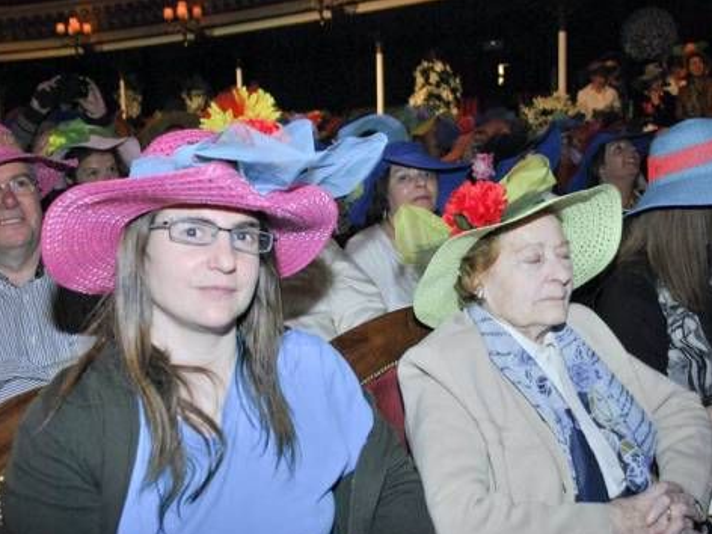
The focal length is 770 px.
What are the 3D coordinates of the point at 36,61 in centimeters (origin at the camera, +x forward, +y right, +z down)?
(1793, -747, -482)

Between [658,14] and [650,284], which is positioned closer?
[650,284]

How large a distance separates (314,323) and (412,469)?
4.29 ft

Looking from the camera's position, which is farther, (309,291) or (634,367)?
(309,291)

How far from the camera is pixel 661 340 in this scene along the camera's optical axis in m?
2.47

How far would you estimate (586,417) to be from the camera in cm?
207

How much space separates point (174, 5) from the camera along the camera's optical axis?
15107 mm

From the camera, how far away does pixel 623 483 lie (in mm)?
2047

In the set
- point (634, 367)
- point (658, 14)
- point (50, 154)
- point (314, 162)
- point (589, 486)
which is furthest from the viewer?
point (658, 14)

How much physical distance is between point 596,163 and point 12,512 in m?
4.36

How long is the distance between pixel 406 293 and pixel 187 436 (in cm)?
212

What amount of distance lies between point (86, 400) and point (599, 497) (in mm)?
1275

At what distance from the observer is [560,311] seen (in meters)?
2.03

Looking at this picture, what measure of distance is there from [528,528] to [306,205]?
34.8 inches

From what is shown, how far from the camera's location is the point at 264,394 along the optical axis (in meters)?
1.70

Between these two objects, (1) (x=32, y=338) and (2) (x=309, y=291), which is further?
(2) (x=309, y=291)

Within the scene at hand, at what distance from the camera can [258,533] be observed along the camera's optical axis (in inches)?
62.5

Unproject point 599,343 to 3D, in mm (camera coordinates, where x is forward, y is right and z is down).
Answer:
(2309, 726, 227)

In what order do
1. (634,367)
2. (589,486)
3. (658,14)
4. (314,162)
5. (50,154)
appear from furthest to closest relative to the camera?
(658,14), (50,154), (634,367), (589,486), (314,162)

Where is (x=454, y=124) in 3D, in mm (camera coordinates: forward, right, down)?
(5759, 739, -1066)

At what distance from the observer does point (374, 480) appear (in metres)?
1.74

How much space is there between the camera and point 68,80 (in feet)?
17.7

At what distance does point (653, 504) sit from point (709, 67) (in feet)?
28.8
